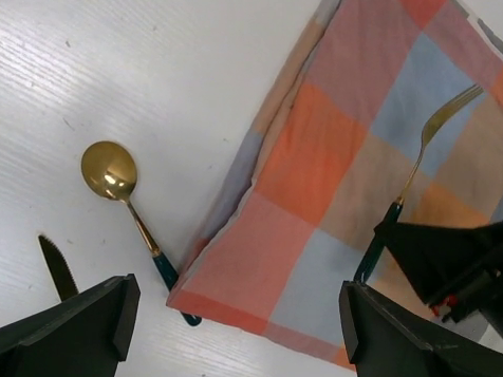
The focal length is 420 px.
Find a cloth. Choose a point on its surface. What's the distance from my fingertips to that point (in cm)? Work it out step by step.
Where the fingertips would meet: at (235, 289), depth ~ 14.9 cm
Cloth: at (329, 153), depth ~ 38.8 cm
Forward = object depth - fingertip depth = 38.8 - 14.9 = 23.9 cm
Right of the fingertips ~ 7.8 cm
Down from the fingertips ~ -10.0 cm
Distance = sqrt(forward**2 + right**2 + down**2) = sqrt(23.9**2 + 7.8**2 + (-10.0)**2) = 27.1 cm
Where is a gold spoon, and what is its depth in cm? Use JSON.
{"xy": [108, 165], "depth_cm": 32.6}
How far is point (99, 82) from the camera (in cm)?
31.2
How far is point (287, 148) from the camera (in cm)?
35.5
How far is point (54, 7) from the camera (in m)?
0.289
